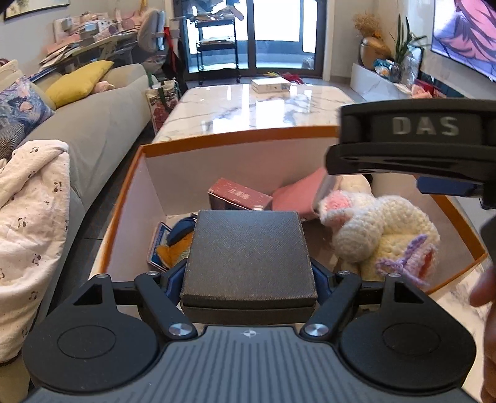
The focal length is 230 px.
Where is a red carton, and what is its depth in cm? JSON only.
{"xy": [237, 195], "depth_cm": 19.9}
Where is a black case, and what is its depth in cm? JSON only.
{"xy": [248, 257], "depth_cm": 11.7}
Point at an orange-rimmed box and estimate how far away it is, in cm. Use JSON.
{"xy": [236, 141], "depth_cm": 24.0}
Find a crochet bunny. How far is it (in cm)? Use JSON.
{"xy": [381, 236], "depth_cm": 12.8}
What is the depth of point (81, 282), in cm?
60.8
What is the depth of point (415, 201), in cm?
20.0
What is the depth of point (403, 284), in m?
0.076
